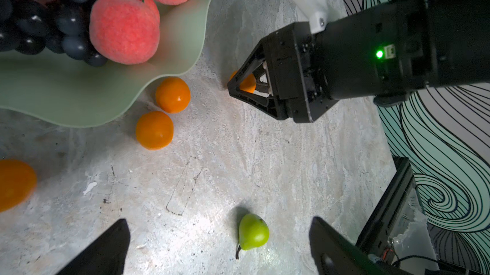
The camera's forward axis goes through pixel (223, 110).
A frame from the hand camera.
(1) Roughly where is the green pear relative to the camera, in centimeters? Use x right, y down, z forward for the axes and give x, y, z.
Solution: 3.6, 11.1, 20.5
